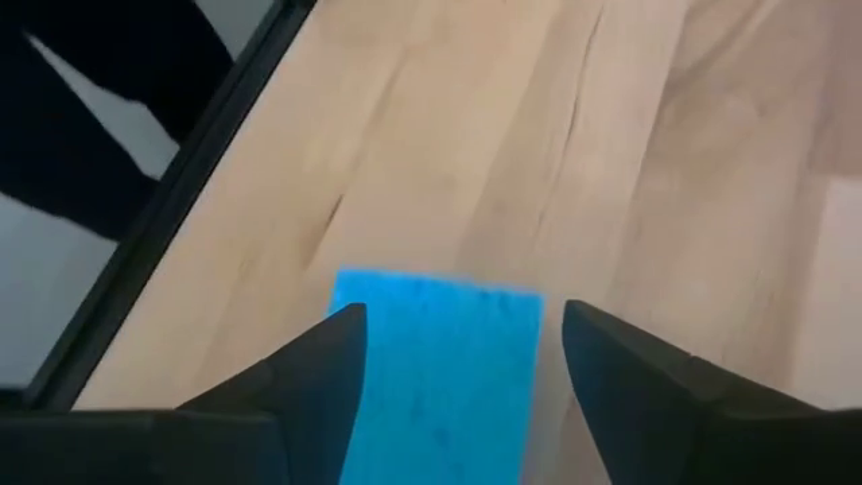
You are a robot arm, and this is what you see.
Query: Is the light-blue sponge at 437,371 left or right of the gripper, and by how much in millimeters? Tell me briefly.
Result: For the light-blue sponge at 437,371: 8 mm to the left.
